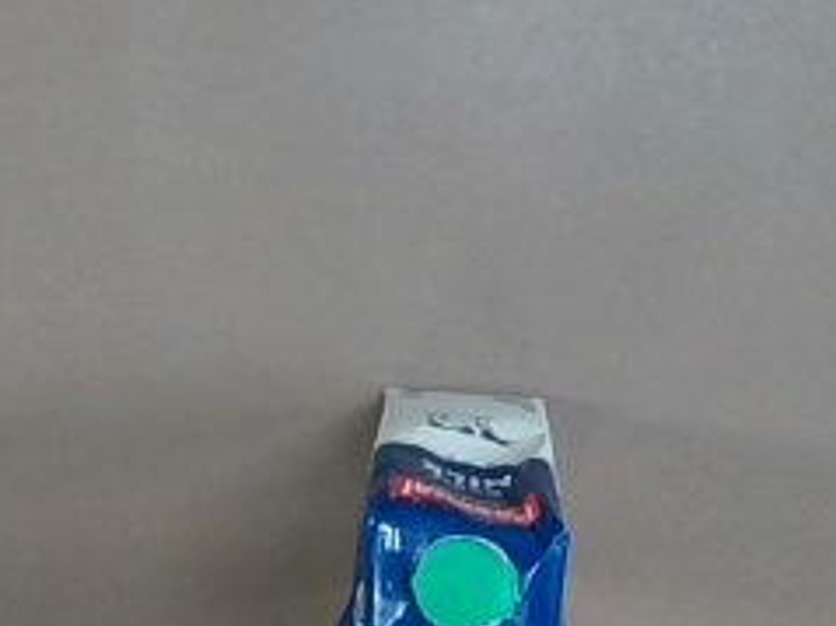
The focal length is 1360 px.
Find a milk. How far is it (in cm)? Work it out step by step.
Pixel: (459, 613)
Endpoints: (362, 552), (564, 563)
Span in the image = sqrt((564 - 362)**2 + (563 - 552)**2) = 202 px
True span ~ 6.9 cm
Depth = focal length * true span / span in the image = 1360 * 6.9 / 202 = 46.5 cm
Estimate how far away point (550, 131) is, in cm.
62.8
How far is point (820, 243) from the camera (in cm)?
63.2
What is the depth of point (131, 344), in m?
0.651
